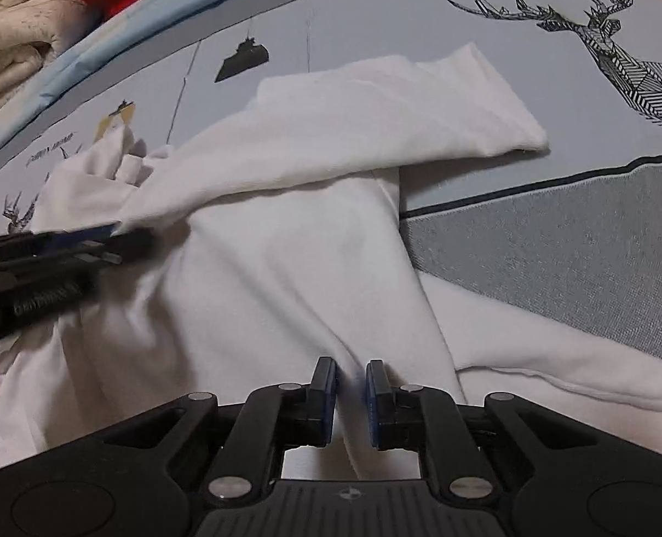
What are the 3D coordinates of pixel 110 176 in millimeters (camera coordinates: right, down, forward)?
(-176, -73, 287)

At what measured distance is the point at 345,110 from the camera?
22.0cm

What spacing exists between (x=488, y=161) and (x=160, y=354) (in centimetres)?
19.8

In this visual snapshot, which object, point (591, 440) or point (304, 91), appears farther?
point (304, 91)

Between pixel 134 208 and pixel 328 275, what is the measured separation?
11.4cm

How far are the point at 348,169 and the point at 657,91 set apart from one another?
220 mm

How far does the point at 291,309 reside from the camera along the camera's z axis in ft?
0.53

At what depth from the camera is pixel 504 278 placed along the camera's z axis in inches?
7.15

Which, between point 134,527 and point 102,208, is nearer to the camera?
point 134,527

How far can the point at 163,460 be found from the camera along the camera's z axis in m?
0.06

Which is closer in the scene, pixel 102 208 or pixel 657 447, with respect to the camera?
pixel 657 447

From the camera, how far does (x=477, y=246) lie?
19.3 cm

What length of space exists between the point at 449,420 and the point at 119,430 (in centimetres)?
6.9

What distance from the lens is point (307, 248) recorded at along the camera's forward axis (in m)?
0.17

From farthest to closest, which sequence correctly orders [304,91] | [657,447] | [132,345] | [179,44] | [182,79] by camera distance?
[179,44]
[182,79]
[304,91]
[132,345]
[657,447]

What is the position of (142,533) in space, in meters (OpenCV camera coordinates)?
(-0.026, 0.036, 0.044)

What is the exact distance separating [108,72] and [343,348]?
0.57 metres

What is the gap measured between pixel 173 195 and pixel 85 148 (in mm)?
309

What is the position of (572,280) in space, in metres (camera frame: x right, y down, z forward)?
(0.112, 0.006, 0.168)

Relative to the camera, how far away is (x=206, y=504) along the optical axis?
0.177 ft

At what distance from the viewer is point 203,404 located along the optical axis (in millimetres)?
87

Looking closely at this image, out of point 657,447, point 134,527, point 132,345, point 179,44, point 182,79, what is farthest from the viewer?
point 179,44

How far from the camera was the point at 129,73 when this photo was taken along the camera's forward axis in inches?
17.80
